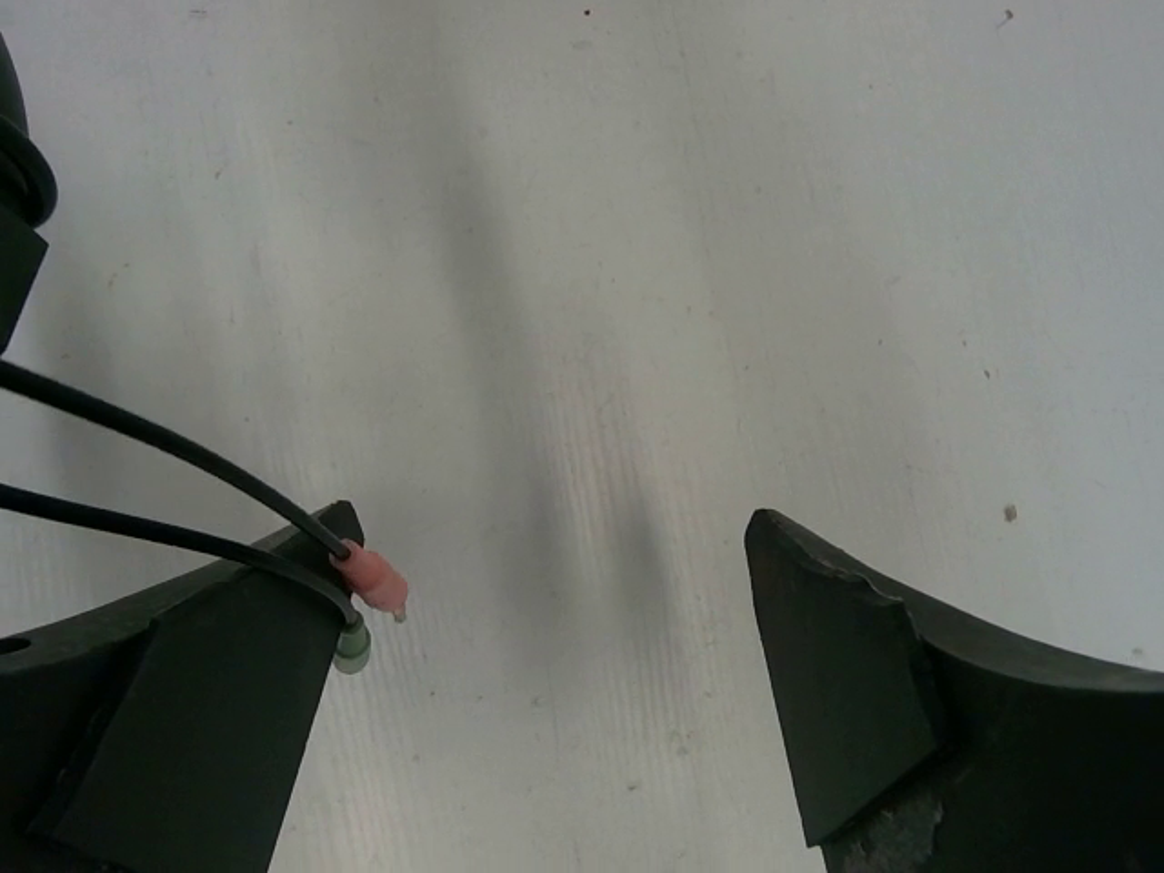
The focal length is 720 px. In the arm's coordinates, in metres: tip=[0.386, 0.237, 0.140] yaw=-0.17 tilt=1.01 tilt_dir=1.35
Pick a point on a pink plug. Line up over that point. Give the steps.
Pink plug: pixel (366, 571)
Spot straight below the gripper: (541, 530)
Error right in the picture ≈ -0.037 m
Error up in the picture ≈ -0.009 m
Picture right, in the arm's axes = (cos(yaw), sin(yaw)) = (cos(-0.17), sin(-0.17)) = (0.986, -0.169)
Picture up, in the arm's axes = (-sin(yaw), cos(yaw)) = (0.169, 0.986)
Move = error right × picture right + error up × picture up = -0.037 × (0.986, -0.169) + (-0.009) × (0.169, 0.986) = (-0.038, -0.003) m
New position = tip + move = (0.386, 0.237) + (-0.038, -0.003) = (0.348, 0.234) m
Length of the move = √((-0.038)² + (-0.003)²) = 0.038 m
Lined up before moving (within 0.02 m)? 0.038 ≥ 0.02, so no
